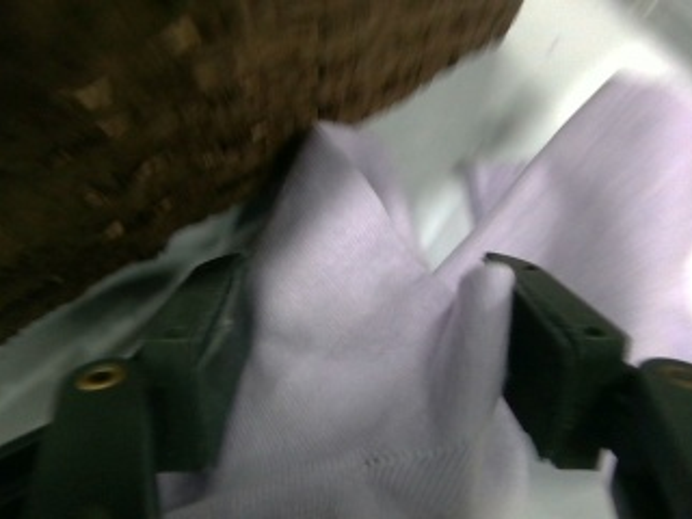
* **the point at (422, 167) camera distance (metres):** 0.139
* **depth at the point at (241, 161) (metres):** 0.107
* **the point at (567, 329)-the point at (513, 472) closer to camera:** point at (567, 329)
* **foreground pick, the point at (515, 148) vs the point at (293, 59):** point at (293, 59)
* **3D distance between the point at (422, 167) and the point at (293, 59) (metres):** 0.058
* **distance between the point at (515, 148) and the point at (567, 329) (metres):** 0.089
